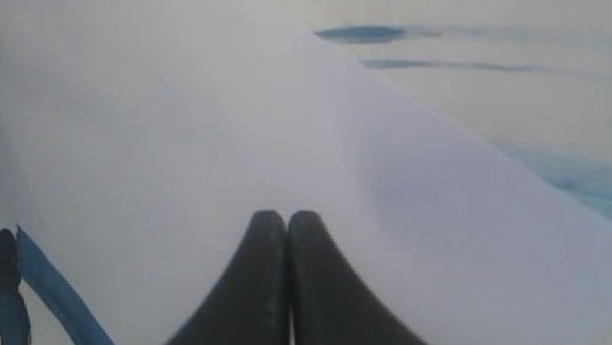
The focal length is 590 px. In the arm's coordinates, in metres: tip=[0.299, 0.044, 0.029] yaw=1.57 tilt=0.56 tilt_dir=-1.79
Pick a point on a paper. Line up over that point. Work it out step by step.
Paper: pixel (124, 106)
Going straight down, the gripper lands at: (319, 232)
Error right in the picture ≈ -0.058 m
Error up in the picture ≈ 0.020 m
Picture right, in the arm's axes = (cos(yaw), sin(yaw)) = (cos(1.57), sin(1.57)) = (0.001, 1.000)
Picture up, in the arm's axes = (-sin(yaw), cos(yaw)) = (-1.000, 0.001)
Move = error right × picture right + error up × picture up = -0.058 × (0.001, 1.000) + 0.020 × (-1.000, 0.001) = (-0.020, -0.058) m
Target = tip + move = (0.299, 0.044) + (-0.020, -0.058) = (0.279, -0.014) m
Distance to move = √((-0.020)² + (-0.058)²) = 0.061 m
Already lined up (within 0.02 m)? 0.061 ≥ 0.02, so no
